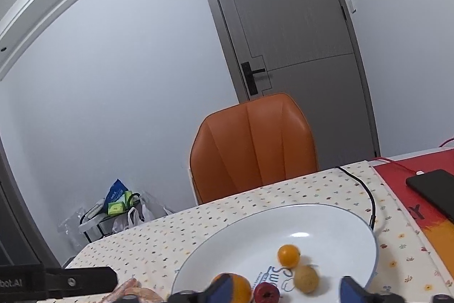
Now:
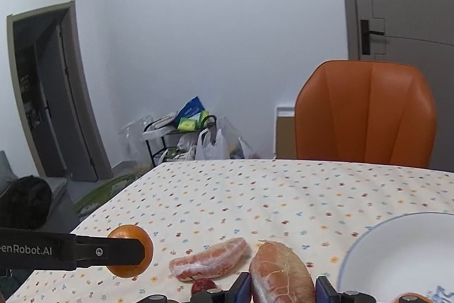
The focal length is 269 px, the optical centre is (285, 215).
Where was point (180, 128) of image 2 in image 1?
[110, 213]
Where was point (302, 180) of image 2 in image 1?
[181, 224]
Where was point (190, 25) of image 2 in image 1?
[95, 111]
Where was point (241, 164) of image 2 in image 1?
[141, 227]
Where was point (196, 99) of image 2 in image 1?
[117, 182]
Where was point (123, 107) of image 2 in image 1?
[56, 204]
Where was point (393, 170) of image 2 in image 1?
[254, 192]
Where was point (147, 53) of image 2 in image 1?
[64, 147]
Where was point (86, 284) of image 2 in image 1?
out of view
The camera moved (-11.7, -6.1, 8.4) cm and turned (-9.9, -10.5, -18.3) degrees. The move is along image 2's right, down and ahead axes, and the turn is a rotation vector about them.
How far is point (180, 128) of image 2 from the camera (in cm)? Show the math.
In image 1: (110, 213)
Lens distortion: too large to triangulate
Depth: about 181.6 cm
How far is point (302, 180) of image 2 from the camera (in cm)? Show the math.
In image 1: (181, 224)
Lens distortion: too large to triangulate
Depth: about 42.5 cm
